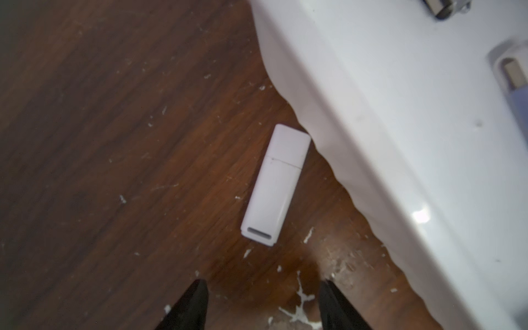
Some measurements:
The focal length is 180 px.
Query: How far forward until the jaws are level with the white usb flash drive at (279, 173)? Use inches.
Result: 0.9 inches
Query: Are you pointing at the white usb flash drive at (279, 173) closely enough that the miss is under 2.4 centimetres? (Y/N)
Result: N
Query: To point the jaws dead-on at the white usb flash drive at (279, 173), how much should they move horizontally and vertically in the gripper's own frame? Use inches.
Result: 0.3 inches right, 1.8 inches up
